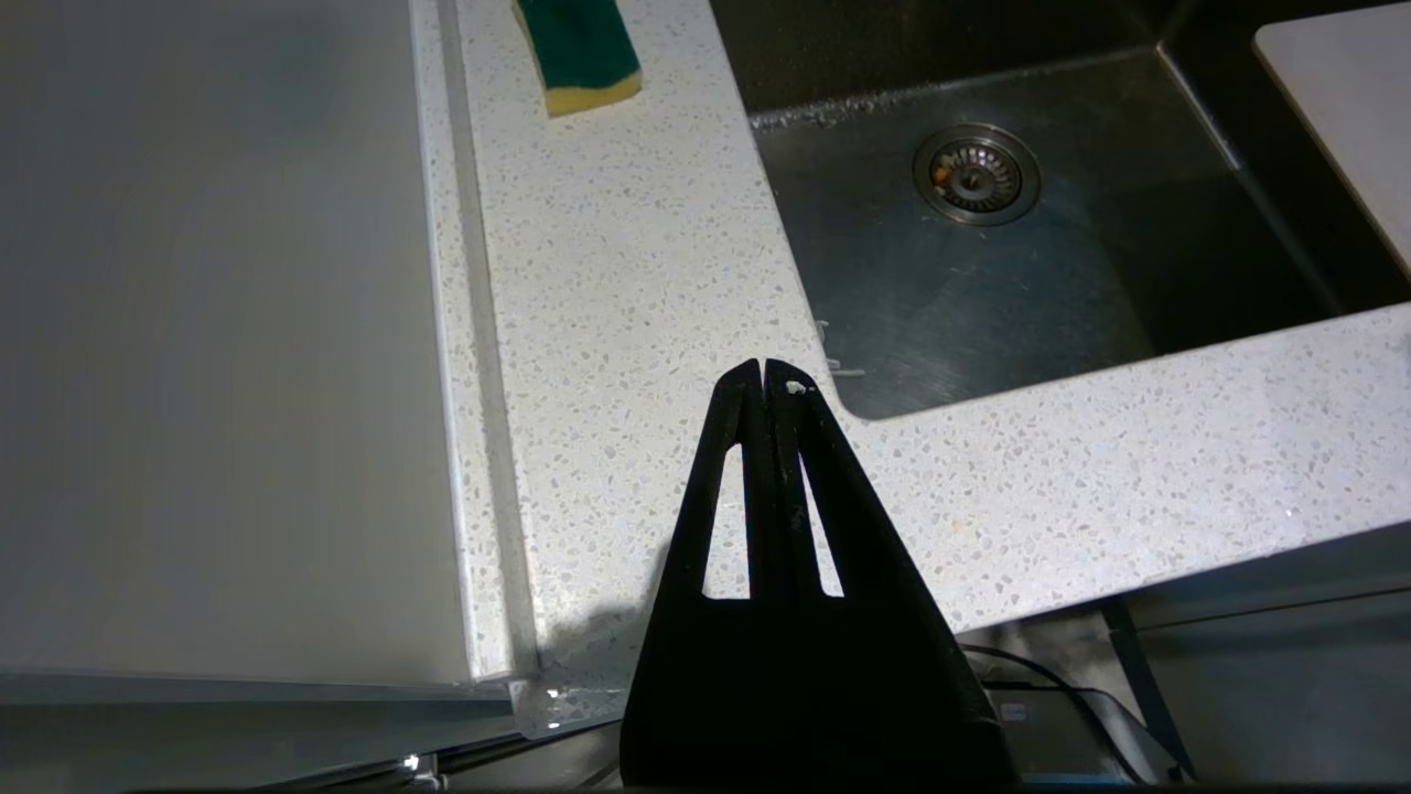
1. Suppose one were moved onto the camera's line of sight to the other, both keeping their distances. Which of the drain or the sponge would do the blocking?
The sponge
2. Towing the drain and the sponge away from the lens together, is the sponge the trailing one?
Yes
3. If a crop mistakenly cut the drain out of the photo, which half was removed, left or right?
Right
